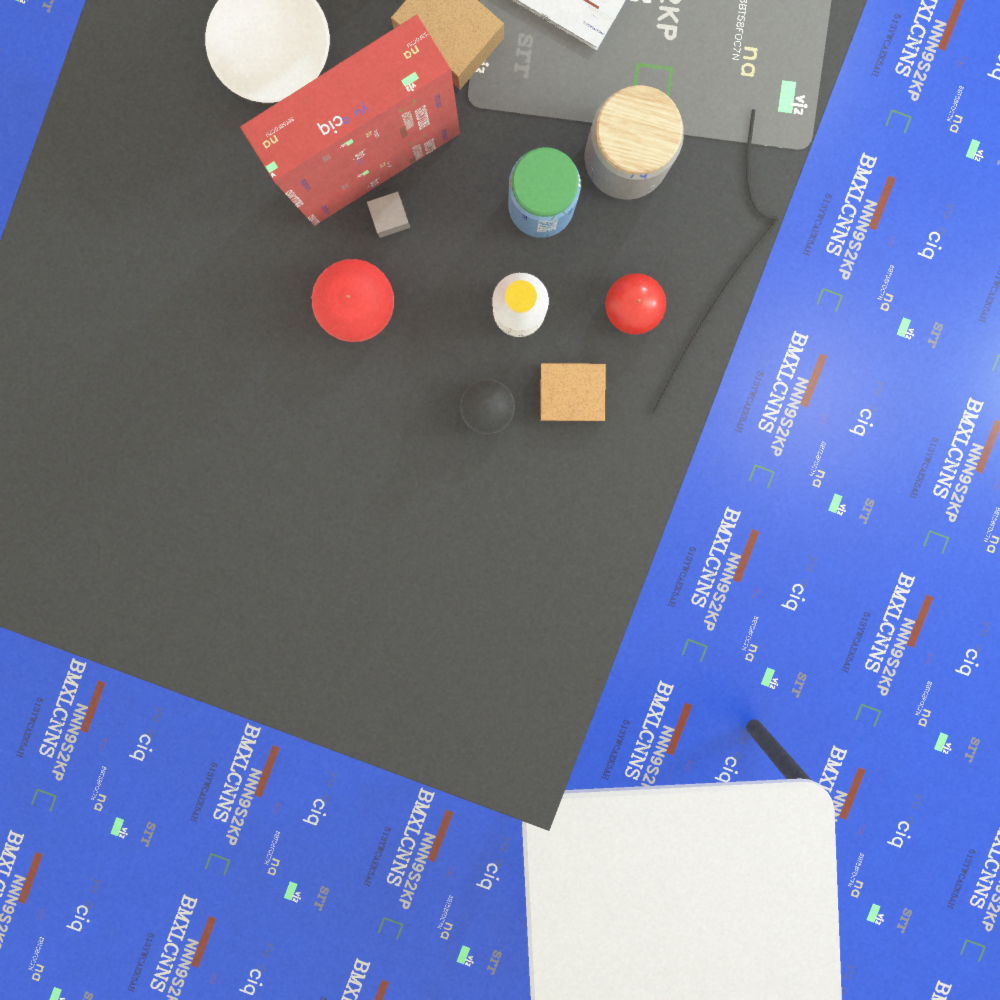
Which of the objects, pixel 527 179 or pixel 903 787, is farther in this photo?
pixel 903 787

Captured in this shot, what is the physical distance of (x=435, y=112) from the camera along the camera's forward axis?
130.9 cm

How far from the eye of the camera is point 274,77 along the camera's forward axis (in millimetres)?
1451

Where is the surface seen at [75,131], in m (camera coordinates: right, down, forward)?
(-0.445, -0.386, 1.458)

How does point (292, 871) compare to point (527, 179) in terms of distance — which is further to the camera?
point (292, 871)

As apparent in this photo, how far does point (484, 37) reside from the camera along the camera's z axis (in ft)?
4.579

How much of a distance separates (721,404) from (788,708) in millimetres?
539

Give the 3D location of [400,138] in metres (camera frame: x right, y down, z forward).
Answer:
(-0.095, -0.344, 1.325)

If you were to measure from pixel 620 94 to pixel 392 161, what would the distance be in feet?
0.786

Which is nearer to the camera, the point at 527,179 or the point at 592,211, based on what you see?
the point at 527,179

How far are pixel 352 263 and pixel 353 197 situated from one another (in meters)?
0.086

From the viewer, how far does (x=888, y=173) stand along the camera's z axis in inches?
93.14

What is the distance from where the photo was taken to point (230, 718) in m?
2.414

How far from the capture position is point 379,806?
7.941ft

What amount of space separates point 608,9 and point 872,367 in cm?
111.8

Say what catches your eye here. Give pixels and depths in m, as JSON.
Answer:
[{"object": "box", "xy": [358, 122], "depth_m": 1.198}]

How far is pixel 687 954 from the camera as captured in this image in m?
1.964

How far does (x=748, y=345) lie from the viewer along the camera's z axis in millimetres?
2380
